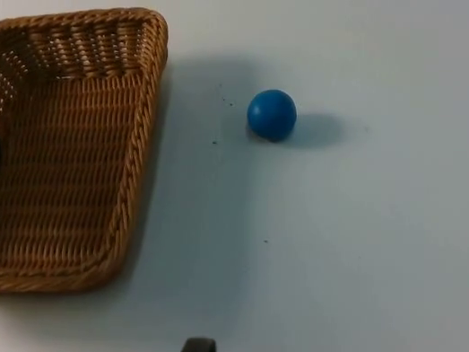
<question>how wide the ball located at (271, 114) is? Tell me briefly.</question>
<answer>roughly 0.042 meters</answer>
<question>Report the depth value at the basket located at (144, 136). Answer in a sentence.</question>
<answer>Its depth is about 0.467 meters.</answer>
<question>Let me know the depth of the ball located at (271, 114). Answer in a sentence.</question>
<answer>I'd estimate 0.468 meters.</answer>
